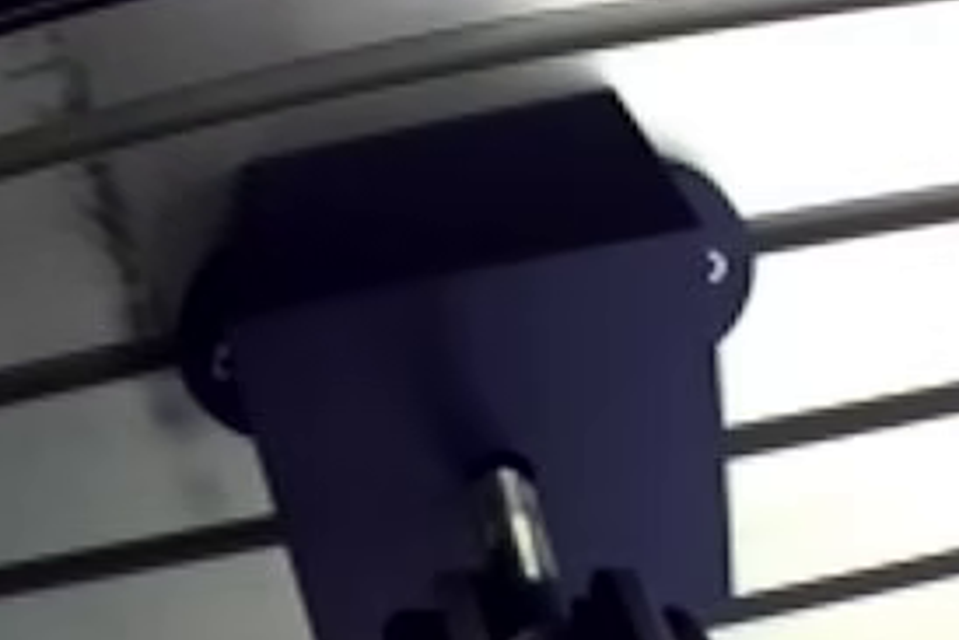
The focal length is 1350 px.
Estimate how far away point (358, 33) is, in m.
0.243
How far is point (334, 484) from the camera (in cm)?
21.5
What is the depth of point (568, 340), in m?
0.201
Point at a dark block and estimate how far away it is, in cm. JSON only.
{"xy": [477, 313], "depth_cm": 19.9}
